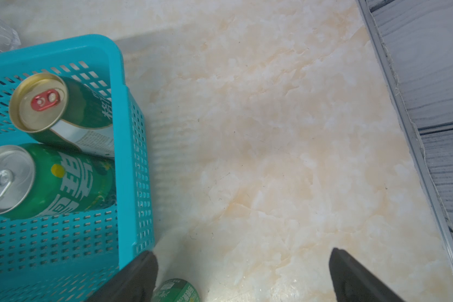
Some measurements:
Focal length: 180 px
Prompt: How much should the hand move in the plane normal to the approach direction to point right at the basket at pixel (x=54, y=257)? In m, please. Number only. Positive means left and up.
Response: +0.258, -0.144

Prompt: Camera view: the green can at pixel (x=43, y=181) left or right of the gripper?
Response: left

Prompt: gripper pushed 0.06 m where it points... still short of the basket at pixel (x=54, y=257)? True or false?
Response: true

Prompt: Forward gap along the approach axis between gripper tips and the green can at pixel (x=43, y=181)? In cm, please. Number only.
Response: 6.2

